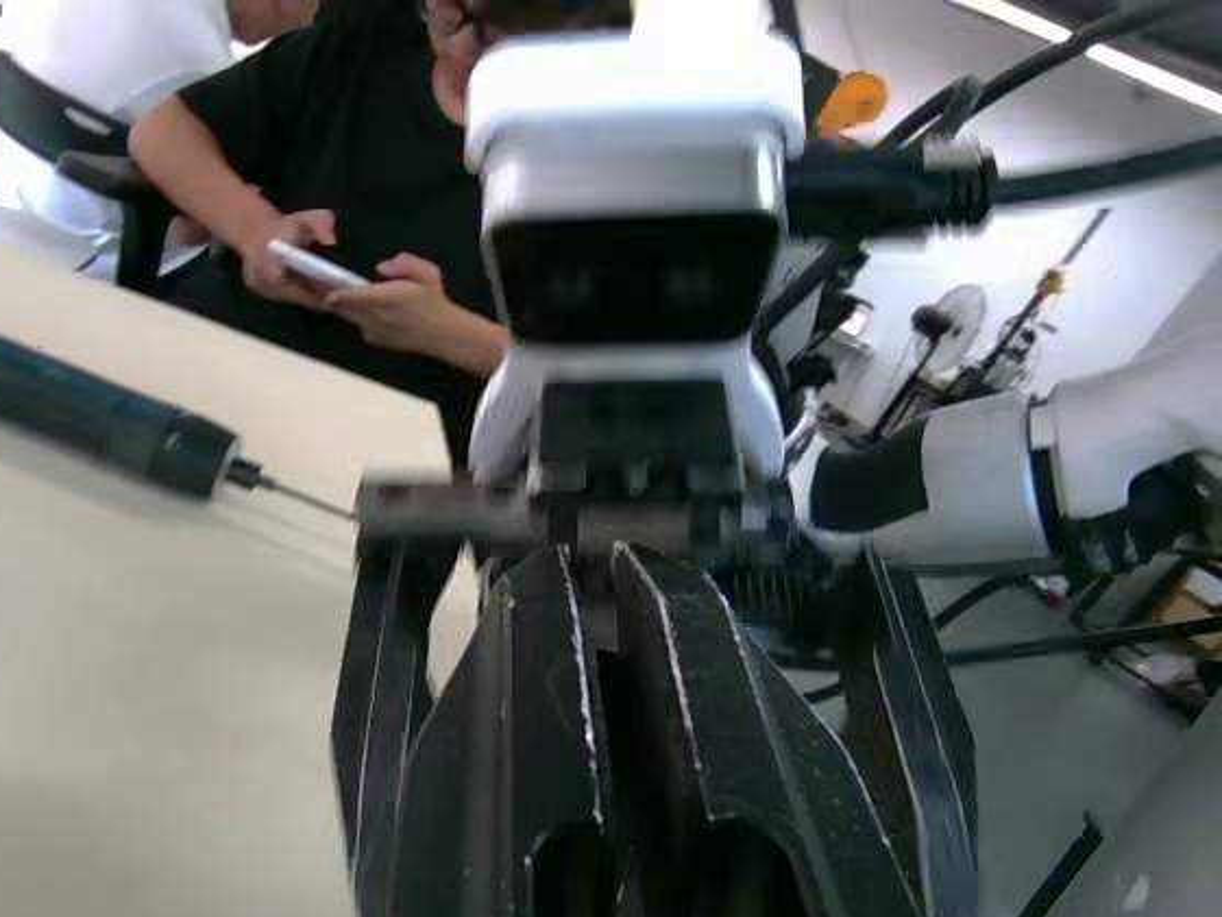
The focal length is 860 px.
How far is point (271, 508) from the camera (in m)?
0.465
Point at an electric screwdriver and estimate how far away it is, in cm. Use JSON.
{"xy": [46, 404], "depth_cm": 42.1}
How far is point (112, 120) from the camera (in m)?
1.017
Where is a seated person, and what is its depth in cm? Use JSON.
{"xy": [351, 242], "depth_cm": 90.8}
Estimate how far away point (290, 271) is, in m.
0.853
